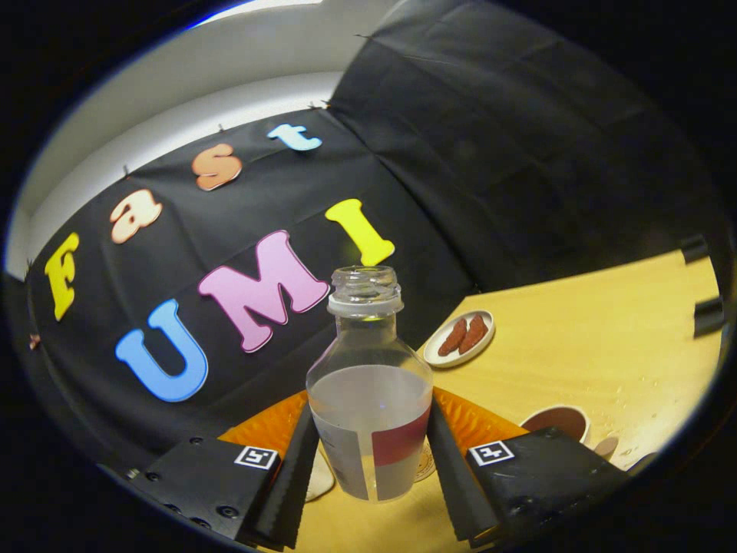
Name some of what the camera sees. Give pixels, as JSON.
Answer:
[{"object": "light wooden counter", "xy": [590, 338]}]

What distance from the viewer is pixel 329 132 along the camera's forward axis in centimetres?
109.8

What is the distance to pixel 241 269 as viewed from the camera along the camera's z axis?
2.390 feet

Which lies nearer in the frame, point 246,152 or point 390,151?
point 246,152

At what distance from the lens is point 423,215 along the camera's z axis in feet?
3.625

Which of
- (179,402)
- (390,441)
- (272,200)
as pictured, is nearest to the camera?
(390,441)

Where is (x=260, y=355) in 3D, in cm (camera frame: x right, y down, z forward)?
(-32.2, 26.3, 66.5)

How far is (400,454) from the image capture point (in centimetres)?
9.3

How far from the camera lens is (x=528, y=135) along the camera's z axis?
2.090 feet

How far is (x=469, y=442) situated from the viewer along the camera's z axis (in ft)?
0.243

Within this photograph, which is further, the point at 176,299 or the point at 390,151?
the point at 390,151

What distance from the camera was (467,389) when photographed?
404 mm

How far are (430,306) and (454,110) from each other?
94.1 cm

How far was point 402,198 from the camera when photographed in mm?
1094

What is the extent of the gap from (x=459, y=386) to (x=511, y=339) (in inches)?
6.45

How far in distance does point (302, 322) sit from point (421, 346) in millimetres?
404

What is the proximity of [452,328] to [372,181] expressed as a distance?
796 mm

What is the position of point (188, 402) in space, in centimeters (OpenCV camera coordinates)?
(-54.8, 42.1, 51.7)
